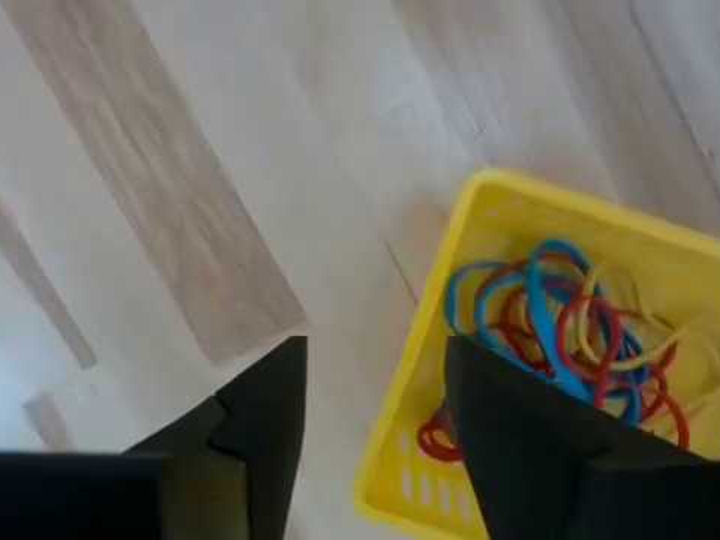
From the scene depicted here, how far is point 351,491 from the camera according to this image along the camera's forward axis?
0.21m

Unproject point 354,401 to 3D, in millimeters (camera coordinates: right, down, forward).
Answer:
(-3, 56, 209)

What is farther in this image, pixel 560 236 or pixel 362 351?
pixel 362 351

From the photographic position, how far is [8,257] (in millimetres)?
201

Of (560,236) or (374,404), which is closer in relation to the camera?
(560,236)

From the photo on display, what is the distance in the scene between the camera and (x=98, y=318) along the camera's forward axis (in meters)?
0.20

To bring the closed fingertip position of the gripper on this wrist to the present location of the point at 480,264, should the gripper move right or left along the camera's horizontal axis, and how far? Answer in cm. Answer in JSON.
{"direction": "right", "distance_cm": 4.2}

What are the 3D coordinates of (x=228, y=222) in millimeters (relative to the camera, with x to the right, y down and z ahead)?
(-54, -19, 199)

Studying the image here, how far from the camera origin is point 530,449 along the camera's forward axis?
0.230 feet

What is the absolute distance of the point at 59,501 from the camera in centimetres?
3.4

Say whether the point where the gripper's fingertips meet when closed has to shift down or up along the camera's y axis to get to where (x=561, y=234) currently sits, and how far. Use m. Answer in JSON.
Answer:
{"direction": "up", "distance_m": 0.031}

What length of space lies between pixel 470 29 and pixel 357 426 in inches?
6.57

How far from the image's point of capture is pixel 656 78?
19.1 cm

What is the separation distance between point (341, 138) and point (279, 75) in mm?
35

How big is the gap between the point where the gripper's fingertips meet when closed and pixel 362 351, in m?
0.10

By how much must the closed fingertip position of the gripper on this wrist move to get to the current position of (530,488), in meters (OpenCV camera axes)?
(0.020, 0.012, -0.039)

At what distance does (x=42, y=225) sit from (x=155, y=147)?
0.06 metres

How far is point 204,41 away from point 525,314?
0.535 ft

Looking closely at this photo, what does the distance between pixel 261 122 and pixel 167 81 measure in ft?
0.14

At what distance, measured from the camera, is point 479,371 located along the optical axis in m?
0.09

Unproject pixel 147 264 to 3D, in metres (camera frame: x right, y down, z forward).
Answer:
(-0.090, -0.002, 0.201)

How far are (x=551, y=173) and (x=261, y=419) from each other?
0.17 metres

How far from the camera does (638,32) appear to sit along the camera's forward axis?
189 mm

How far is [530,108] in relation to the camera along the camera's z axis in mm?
193
